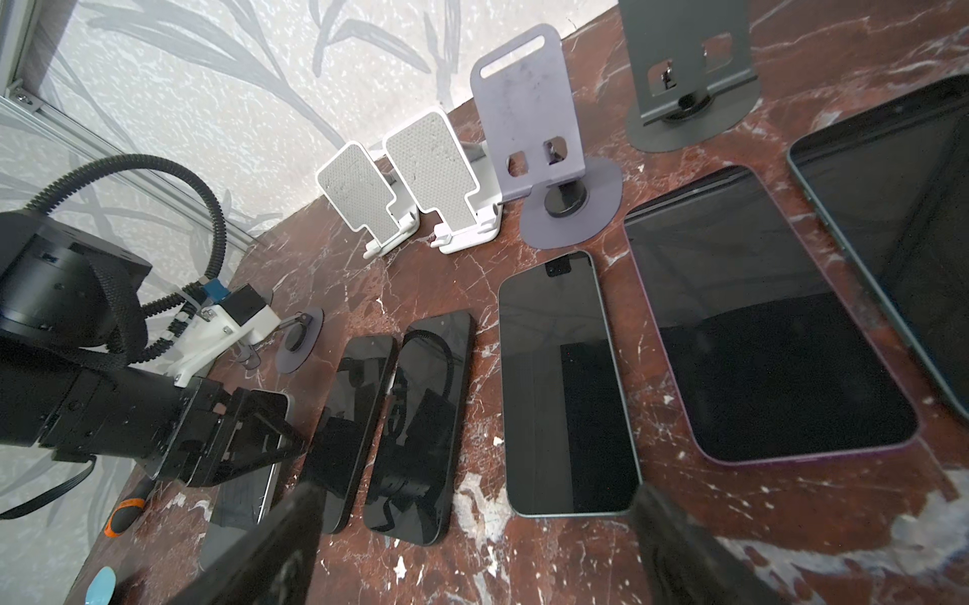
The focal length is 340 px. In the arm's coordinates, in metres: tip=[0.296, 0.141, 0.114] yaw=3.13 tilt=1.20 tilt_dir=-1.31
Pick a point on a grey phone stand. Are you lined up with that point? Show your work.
Grey phone stand: pixel (297, 343)
Spot straight below the gripper: (591, 531)
Gap right in the image ~ -0.307 m
Gap up in the image ~ 0.197 m
Image right, in the arm's axes = (cos(yaw), sin(yaw)) = (cos(3.13), sin(3.13)) = (-1.000, 0.012)
Image up, in the arm's axes = (-sin(yaw), cos(yaw)) = (-0.012, -1.000)
Move = gap right * image right + gap up * image up = -0.307 * (-1.000, 0.012) + 0.197 * (-0.012, -1.000) = (0.305, -0.201) m
New position = tip + move = (0.296, 0.141) + (0.305, -0.201) = (0.601, -0.060) m
Distance to move = sqrt(0.305**2 + (-0.201)**2) = 0.365 m
Lined up (within 0.02 m)? 0.365 >= 0.02, so no
